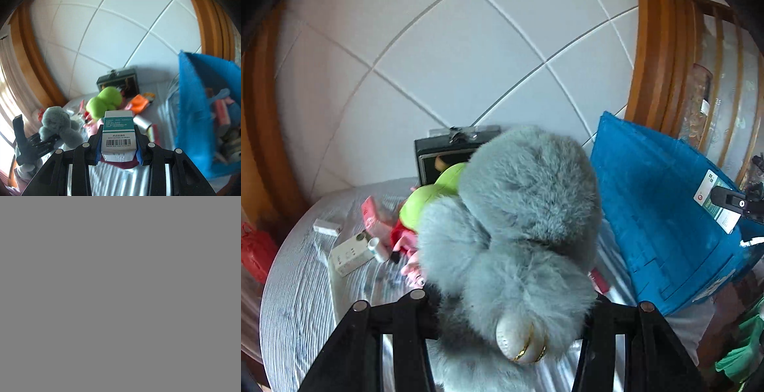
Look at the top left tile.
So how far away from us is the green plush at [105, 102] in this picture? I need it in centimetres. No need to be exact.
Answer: About 47 centimetres.
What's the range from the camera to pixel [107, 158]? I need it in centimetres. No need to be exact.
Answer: About 9 centimetres.
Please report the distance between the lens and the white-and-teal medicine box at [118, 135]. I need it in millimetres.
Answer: About 94 millimetres.
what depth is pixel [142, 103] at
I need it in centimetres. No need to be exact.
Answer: About 47 centimetres.
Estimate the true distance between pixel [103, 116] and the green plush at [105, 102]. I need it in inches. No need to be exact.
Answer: About 3 inches.
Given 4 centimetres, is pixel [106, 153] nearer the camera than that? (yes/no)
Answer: No.
